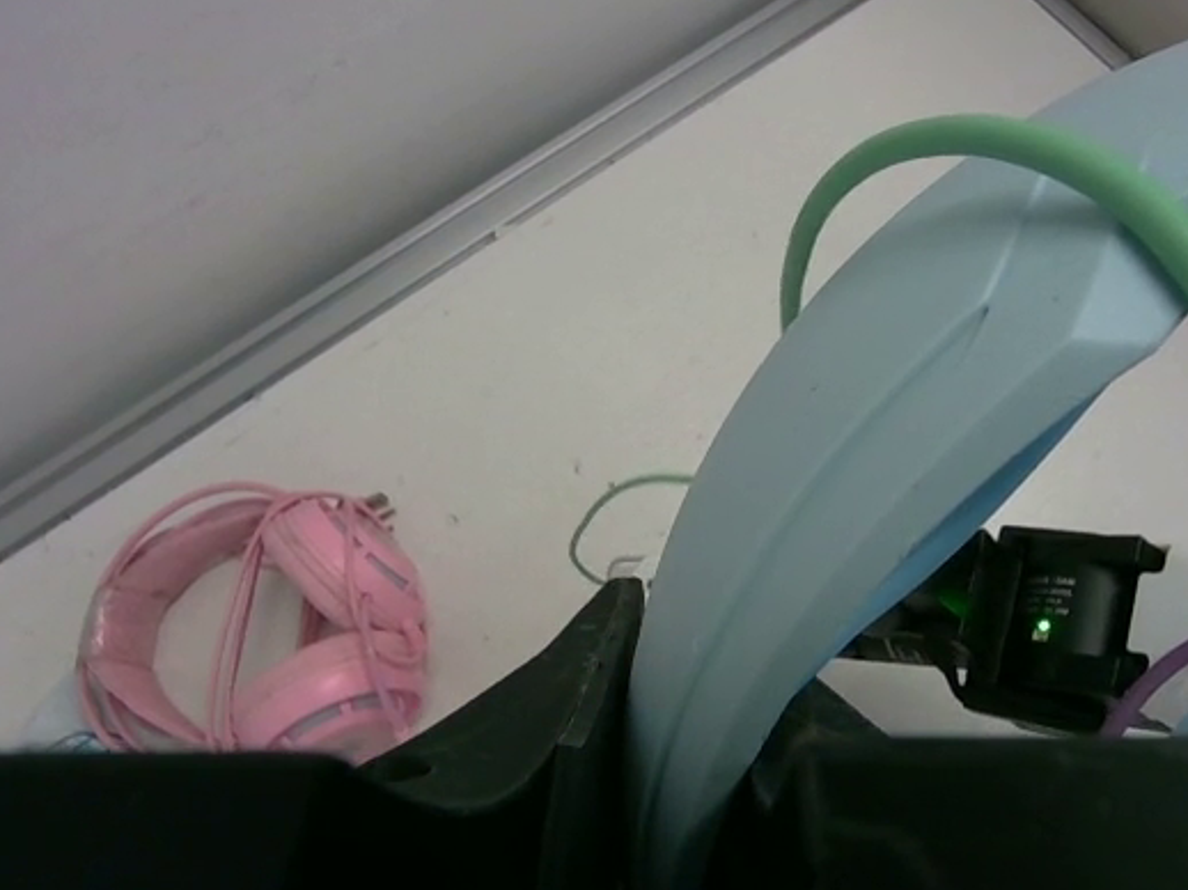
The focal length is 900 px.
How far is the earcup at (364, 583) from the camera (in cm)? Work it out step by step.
True span ≈ 9.4 cm
Edges: (289, 508), (407, 626)
Apparent span = √((407 - 289)² + (626 - 508)²) = 167 px
Depth = focal length × true span / apparent span = 900 × 9.4 / 167 = 50.7 cm
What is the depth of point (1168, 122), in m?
0.075
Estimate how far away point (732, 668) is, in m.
0.084
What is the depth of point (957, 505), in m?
0.077
